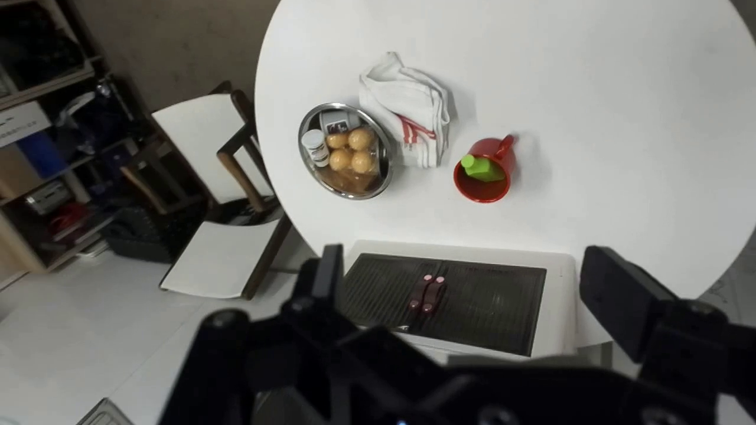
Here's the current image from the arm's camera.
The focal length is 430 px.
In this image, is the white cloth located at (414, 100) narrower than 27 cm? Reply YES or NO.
YES

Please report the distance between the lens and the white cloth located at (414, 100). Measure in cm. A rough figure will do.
71

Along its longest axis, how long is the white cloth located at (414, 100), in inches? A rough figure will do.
8

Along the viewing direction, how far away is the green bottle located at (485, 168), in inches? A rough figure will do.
28

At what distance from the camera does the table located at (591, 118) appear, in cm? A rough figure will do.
68

